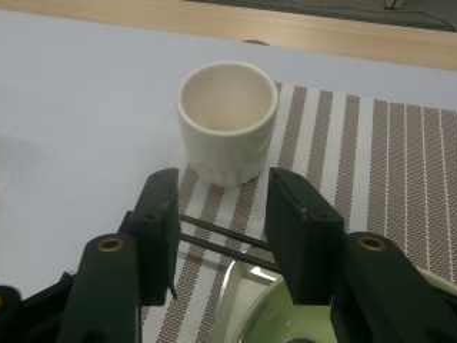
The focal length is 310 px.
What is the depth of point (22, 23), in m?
0.37
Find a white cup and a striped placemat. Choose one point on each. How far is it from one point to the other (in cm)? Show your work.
White cup: pixel (227, 92), depth: about 22.3 cm
Striped placemat: pixel (399, 160), depth: about 23.5 cm
Gap across the image: about 14.1 cm
Depth gap = 23.5 - 22.3 = 1.2 cm
Straight-line distance = sqrt(gap across the image^2 + depth gap^2) = sqrt(14.1^2 + 1.2^2) = 14.2 cm
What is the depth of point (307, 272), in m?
0.07
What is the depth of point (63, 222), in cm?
23.4
